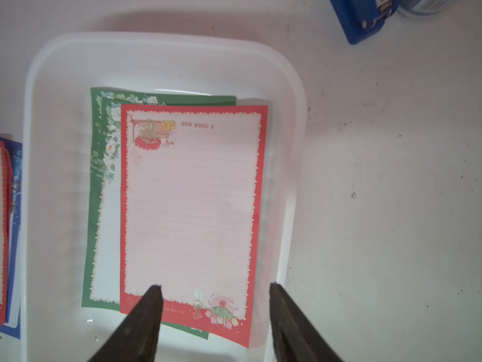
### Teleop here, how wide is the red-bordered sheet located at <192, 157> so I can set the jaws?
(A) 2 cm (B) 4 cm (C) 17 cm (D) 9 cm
(C) 17 cm

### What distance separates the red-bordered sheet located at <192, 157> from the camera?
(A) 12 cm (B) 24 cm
(B) 24 cm

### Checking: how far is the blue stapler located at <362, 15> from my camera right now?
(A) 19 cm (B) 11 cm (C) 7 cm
(A) 19 cm

